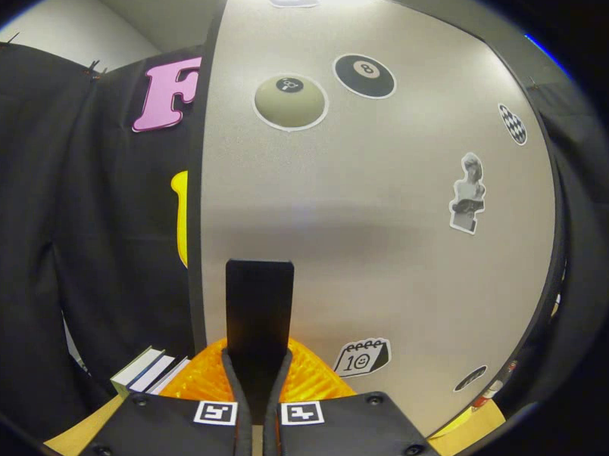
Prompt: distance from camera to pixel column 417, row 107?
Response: Approximately 16.6 centimeters.

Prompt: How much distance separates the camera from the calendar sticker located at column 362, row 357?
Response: I'd estimate 17.3 centimeters.

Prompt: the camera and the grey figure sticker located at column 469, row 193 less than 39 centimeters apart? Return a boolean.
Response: True

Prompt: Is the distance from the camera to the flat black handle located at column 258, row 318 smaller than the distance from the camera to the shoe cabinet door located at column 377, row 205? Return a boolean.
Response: True

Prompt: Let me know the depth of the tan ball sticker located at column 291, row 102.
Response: Its depth is about 15.2 centimeters.

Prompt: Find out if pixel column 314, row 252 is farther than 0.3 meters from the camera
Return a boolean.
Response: False

